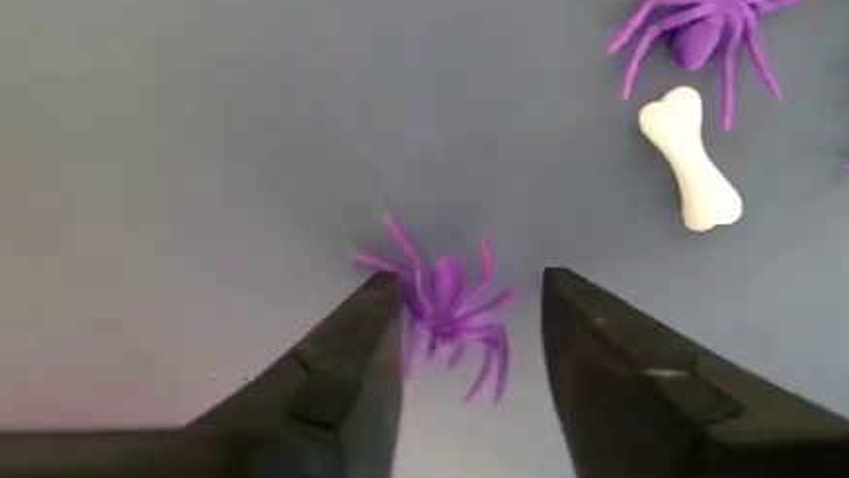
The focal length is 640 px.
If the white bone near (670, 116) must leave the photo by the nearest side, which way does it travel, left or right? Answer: right
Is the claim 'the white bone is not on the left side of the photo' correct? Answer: yes
